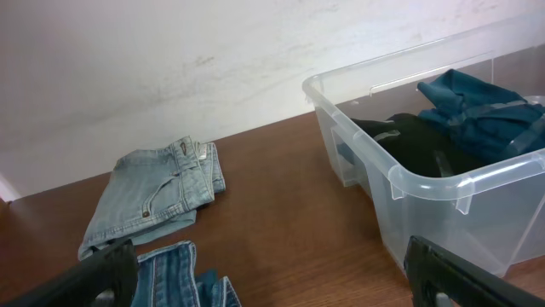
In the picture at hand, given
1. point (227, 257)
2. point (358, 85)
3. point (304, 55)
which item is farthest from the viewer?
point (304, 55)

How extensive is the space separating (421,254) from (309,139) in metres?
0.446

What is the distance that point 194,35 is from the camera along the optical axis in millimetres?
535

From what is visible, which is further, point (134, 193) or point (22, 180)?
point (22, 180)

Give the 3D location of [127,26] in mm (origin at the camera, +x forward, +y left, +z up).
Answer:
(514, 274, 239)

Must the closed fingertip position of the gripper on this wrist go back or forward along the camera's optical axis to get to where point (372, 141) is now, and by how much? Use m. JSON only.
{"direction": "forward", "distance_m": 0.115}

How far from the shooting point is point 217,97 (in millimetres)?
594

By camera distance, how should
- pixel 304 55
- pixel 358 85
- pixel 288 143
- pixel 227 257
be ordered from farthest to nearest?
pixel 304 55 → pixel 288 143 → pixel 358 85 → pixel 227 257

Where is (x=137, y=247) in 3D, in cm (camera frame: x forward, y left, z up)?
(37.6, 18.6, -12.8)

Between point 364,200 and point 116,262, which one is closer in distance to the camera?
point 116,262

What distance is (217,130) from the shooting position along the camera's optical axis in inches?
24.69

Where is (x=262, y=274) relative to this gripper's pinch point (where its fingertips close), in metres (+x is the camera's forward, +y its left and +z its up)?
(0.201, 0.010, -0.095)

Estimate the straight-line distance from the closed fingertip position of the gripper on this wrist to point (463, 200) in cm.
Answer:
13.6

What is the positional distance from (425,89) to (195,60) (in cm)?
41.9

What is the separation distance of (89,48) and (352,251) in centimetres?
57.8

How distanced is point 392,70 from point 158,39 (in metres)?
0.427

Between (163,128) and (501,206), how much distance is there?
0.589m

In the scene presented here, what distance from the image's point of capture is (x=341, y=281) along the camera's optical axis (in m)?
0.266

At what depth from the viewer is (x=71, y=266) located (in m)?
0.385

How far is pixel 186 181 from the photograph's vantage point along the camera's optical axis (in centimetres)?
44.8

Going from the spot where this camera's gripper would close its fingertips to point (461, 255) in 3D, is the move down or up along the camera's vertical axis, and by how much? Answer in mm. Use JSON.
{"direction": "down", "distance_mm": 43}

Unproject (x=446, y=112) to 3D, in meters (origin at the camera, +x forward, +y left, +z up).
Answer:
(0.345, -0.218, 0.052)

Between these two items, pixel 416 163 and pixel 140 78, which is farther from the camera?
pixel 140 78

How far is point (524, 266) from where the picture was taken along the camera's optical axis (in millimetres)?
236

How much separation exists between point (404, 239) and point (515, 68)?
385mm

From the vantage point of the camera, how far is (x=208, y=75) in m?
0.572

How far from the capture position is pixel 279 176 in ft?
1.467
